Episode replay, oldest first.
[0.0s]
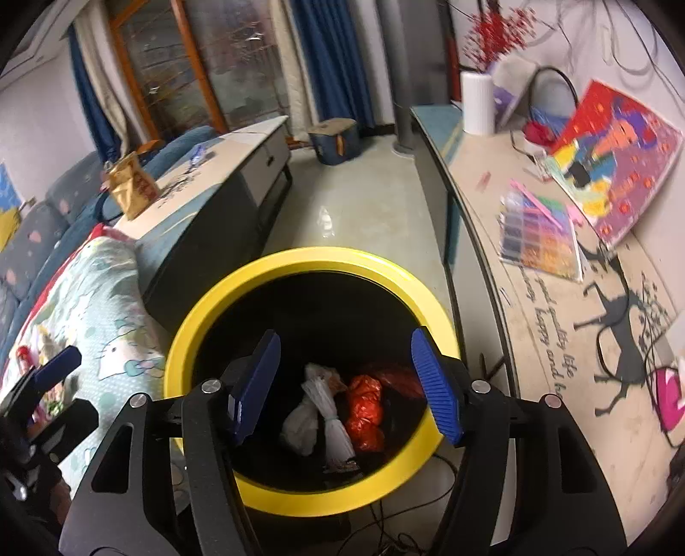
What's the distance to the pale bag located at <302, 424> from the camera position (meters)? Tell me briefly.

Depth: 0.347 metres.

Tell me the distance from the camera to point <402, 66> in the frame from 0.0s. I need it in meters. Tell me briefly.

Somewhere near 1.116 metres.

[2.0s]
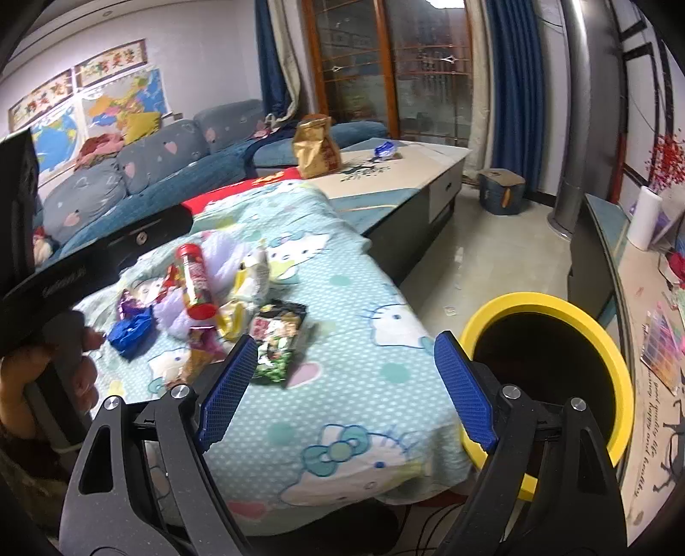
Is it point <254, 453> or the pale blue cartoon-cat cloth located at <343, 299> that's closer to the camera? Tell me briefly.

point <254, 453>

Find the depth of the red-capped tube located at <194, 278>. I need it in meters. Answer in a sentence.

That's 0.245 metres.

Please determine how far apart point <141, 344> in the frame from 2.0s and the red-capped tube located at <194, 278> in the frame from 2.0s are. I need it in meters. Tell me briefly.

About 0.121 metres, straight-line.

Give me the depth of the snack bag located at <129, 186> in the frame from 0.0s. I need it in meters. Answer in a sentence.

I'd say 0.766 metres.

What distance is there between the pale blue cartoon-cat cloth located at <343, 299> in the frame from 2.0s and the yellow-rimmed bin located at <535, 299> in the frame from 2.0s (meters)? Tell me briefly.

Close to 0.263 metres.

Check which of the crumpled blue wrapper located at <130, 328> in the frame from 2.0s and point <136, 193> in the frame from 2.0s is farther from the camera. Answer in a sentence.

My answer is point <136, 193> in the frame from 2.0s.

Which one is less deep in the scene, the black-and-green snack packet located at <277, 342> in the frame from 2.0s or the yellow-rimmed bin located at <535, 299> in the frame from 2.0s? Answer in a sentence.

The black-and-green snack packet is closest.

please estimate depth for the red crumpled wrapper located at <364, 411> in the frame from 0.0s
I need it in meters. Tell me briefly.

Close to 0.370 metres.

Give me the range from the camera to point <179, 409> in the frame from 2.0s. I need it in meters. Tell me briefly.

Maybe 0.060 metres.

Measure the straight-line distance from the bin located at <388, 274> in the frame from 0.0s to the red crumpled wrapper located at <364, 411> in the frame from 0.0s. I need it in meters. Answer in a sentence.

It's about 0.238 metres.

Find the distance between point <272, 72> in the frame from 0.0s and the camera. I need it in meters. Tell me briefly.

1.683 metres, roughly.

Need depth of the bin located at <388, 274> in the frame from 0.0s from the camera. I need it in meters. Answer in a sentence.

The camera is 0.267 metres from the bin located at <388, 274> in the frame from 0.0s.

